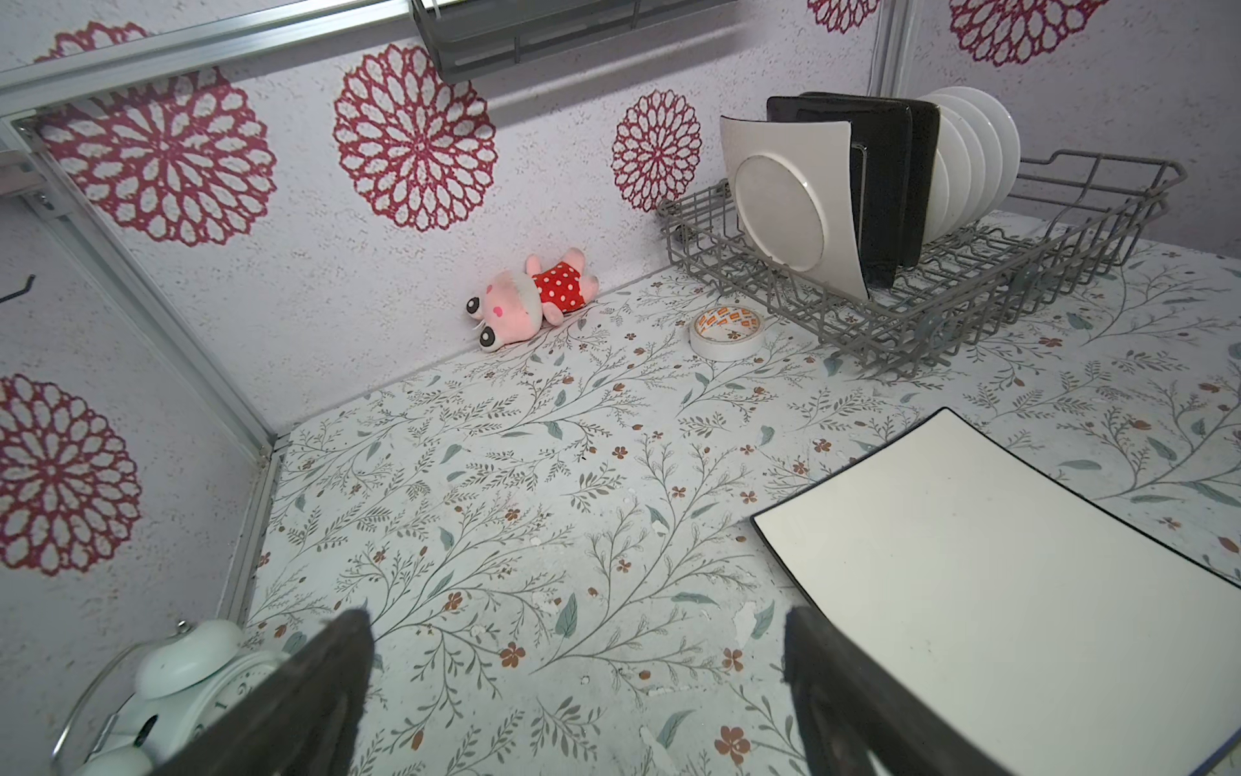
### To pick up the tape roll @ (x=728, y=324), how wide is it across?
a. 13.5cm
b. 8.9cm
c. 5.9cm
b. 8.9cm

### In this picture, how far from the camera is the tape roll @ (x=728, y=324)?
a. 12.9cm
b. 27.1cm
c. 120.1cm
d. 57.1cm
d. 57.1cm

